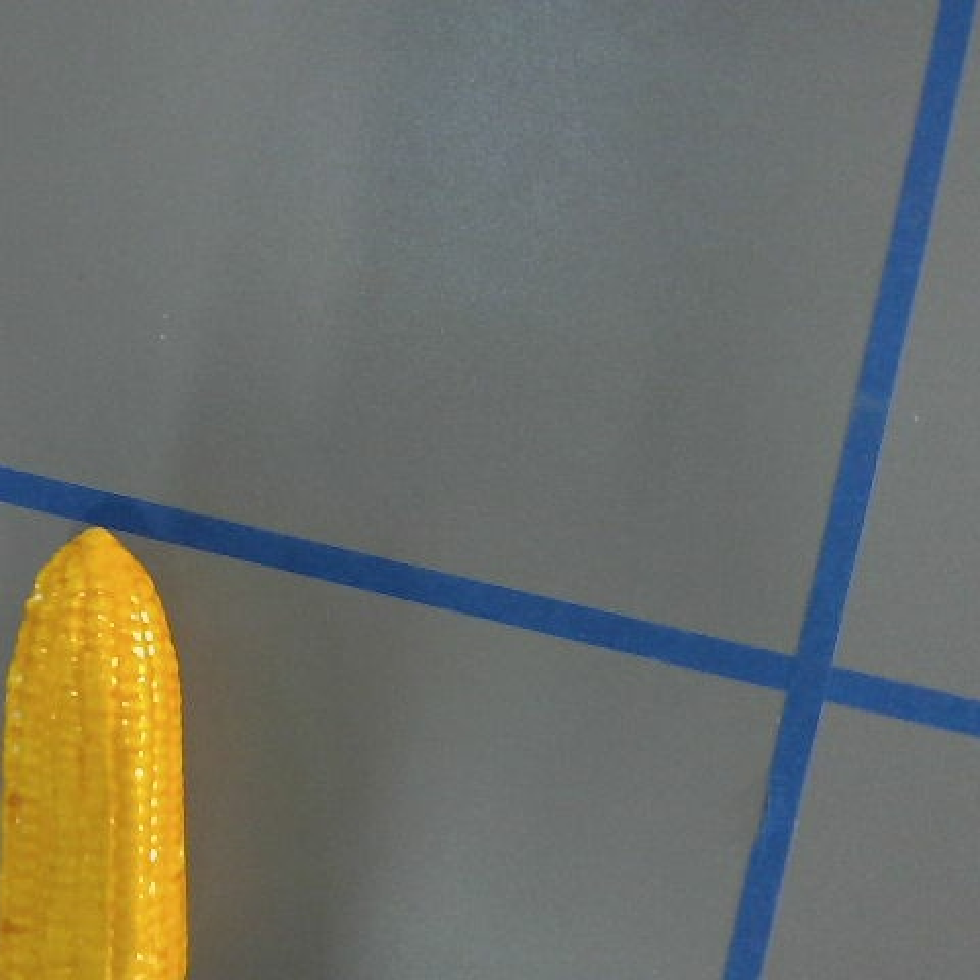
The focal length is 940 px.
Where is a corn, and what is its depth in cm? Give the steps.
Pixel: (94, 862)
Edge pixels: (3, 754), (180, 754)
Size in pixels = 180 - 3 = 177 px
Physical size ≈ 4.4 cm
Depth = focal length · physical size / size in pixels = 940 · 4.4 / 177 = 23.4 cm
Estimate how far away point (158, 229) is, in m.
0.270
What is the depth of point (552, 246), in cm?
26.7
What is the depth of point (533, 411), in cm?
26.6
